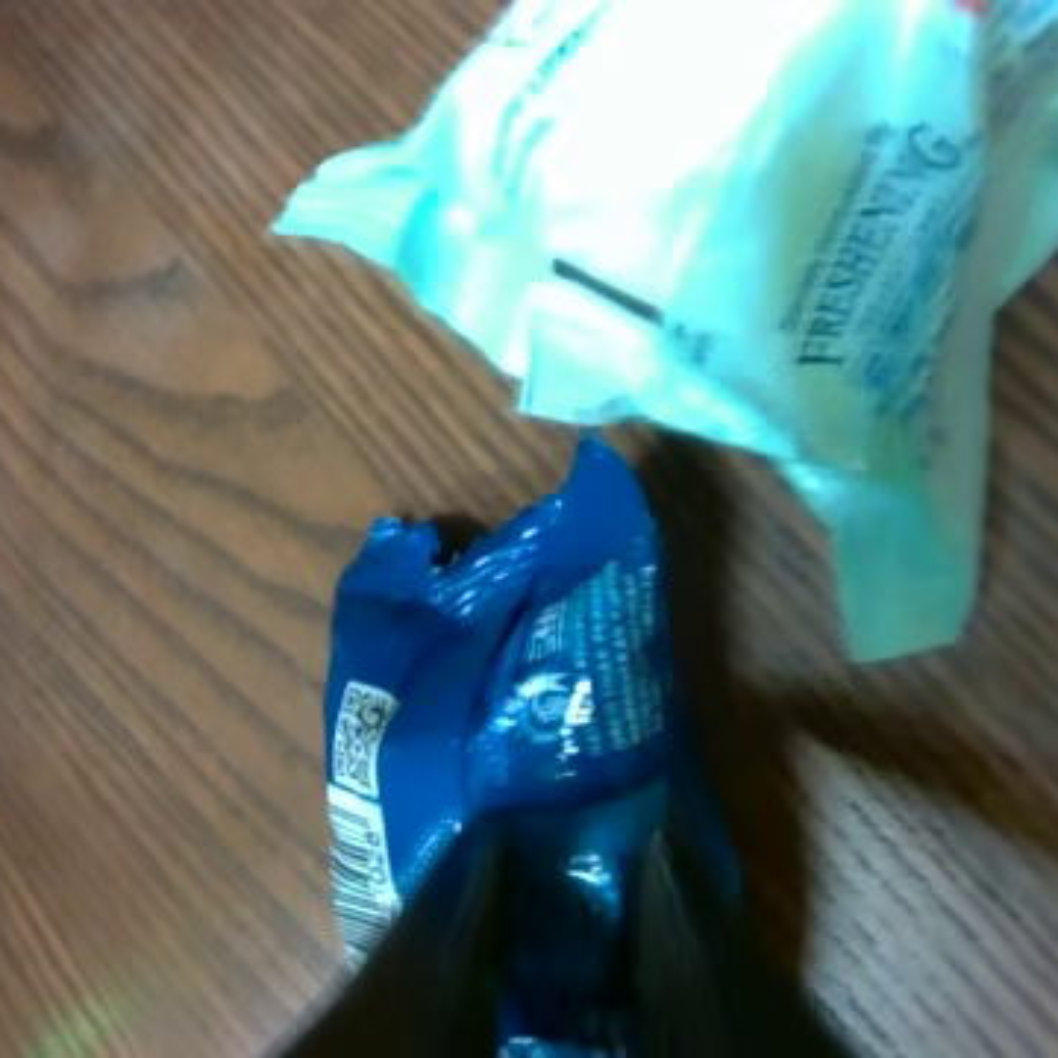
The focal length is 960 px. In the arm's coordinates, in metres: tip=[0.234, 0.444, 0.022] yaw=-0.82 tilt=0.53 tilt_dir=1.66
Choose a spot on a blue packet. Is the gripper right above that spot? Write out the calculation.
Blue packet: at (504, 718)
Going straight down, the gripper lands at: (568, 874)
Offset right in the picture ≈ -0.004 m
Offset up in the picture ≈ 0.018 m
Picture right, in the arm's axes = (cos(yaw), sin(yaw)) = (cos(-0.82), sin(-0.82)) = (0.682, -0.731)
Picture up, in the arm's axes = (-sin(yaw), cos(yaw)) = (0.731, 0.682)
Move = offset right × picture right + offset up × picture up = -0.004 × (0.682, -0.731) + 0.018 × (0.731, 0.682) = (0.010, 0.015) m
Target = tip + move = (0.234, 0.444) + (0.010, 0.015) = (0.244, 0.459) m
Distance to move = √(0.010² + 0.015²) = 0.018 m
Lined up (within 0.02 m)? 0.018 < 0.02, so yes
